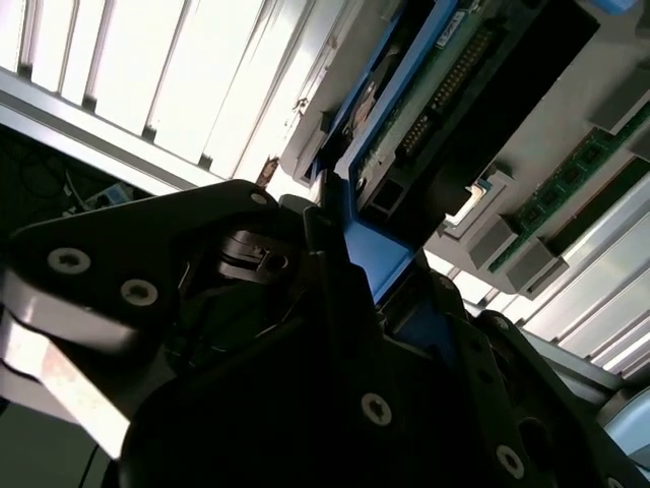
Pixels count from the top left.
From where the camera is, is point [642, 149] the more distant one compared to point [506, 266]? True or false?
False

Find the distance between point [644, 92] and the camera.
21.1 centimetres

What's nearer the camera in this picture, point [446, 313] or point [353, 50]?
Point [446, 313]

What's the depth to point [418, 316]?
11.6 centimetres

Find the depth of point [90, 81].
24.7 centimetres

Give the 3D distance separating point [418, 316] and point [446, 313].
1.1 centimetres

